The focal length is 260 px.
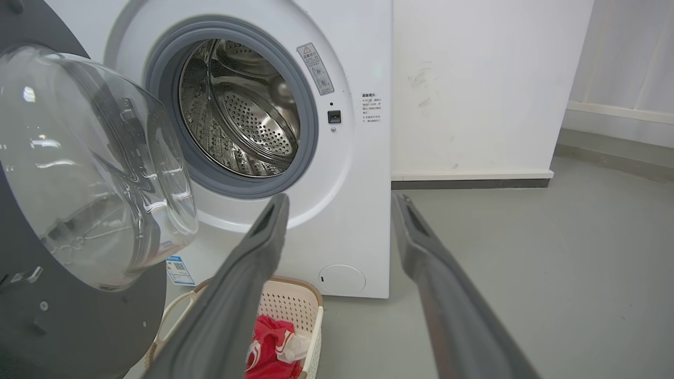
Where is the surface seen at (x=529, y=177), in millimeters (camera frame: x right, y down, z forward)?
(785, -35, 1025)

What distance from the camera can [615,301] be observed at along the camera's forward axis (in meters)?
0.595

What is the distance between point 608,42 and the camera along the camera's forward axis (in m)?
1.118

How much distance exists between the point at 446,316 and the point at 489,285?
767 mm

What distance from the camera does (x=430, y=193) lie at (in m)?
1.107

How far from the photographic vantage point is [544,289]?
0.652 m

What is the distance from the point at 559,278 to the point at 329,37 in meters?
0.824

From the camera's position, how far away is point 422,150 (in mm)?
1044

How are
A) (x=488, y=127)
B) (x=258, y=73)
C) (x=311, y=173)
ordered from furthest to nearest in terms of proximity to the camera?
(x=488, y=127) → (x=258, y=73) → (x=311, y=173)

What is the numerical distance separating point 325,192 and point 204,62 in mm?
567

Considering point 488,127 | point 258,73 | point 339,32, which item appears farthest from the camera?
point 488,127

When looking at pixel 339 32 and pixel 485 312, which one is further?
pixel 339 32

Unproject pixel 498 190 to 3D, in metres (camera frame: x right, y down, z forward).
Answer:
(0.683, 0.018, 1.068)

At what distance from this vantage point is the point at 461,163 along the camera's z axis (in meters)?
1.048

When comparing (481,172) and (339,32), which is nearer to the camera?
(339,32)

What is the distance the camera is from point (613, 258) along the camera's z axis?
70.7cm

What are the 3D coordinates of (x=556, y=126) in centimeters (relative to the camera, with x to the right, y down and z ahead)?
(81.9, -22.3, 93.2)

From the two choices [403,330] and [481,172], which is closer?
[403,330]

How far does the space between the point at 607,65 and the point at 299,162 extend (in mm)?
1613

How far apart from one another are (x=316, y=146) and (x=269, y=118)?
16.68 inches

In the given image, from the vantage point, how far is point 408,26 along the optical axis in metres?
0.846

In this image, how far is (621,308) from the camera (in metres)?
0.578

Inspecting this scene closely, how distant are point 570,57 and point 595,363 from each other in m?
0.899
